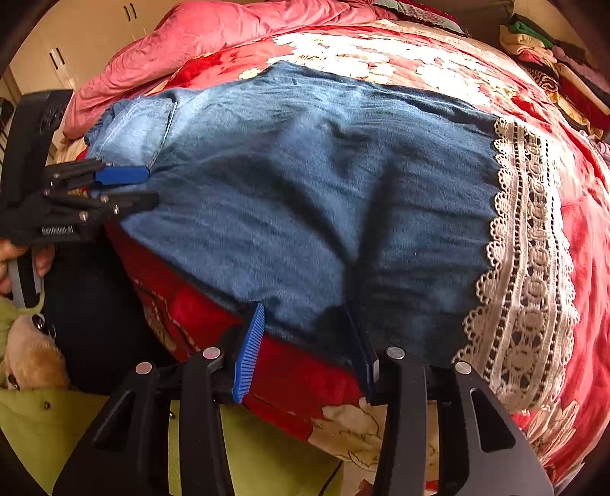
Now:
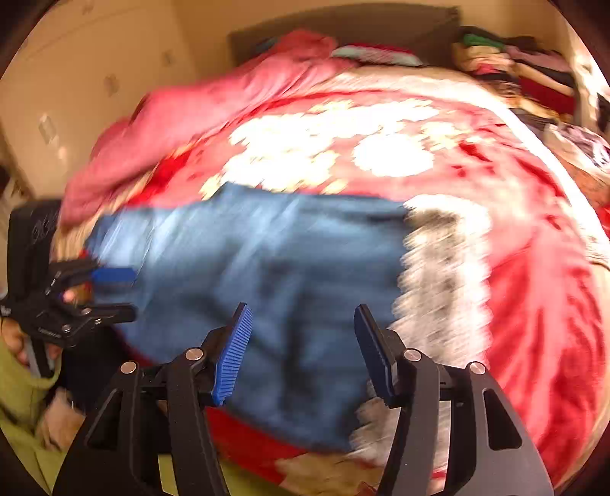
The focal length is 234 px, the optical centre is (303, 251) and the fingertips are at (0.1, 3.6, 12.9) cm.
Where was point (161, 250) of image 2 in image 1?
[186, 125]
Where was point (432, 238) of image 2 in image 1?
[517, 150]
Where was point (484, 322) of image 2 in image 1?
[566, 245]
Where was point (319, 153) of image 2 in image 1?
[376, 63]
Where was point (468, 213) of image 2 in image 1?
[544, 142]
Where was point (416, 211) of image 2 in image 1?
[506, 120]
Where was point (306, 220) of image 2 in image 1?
[381, 101]
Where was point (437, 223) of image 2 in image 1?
[519, 139]
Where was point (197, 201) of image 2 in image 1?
[235, 81]
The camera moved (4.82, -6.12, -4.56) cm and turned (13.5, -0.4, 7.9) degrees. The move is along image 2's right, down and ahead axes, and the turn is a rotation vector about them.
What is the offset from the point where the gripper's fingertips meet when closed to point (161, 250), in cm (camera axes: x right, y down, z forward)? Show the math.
In image 1: (186, 125)
Lens distortion: too large to triangulate
Depth ~ 25.9 cm
Right of the camera ~ -18.0 cm
Down from the camera ~ -0.1 cm
From the fingertips = (right, down, depth) - fingertips = (-18.0, -0.1, 25.9) - (0.1, 3.6, 12.9) = (-18.1, -3.7, 13.0) cm
Between the fingers? no
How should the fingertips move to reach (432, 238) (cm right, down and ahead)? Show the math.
In image 1: (517, 150)
Lens distortion: too large to triangulate
Depth ~ 17.5 cm
Right of the camera ~ 10.8 cm
Down from the camera ~ -1.1 cm
From the fingertips = (right, down, depth) - fingertips = (10.8, -1.1, 17.5) - (0.1, 3.6, 12.9) = (10.7, -4.7, 4.6) cm
Between the fingers? no
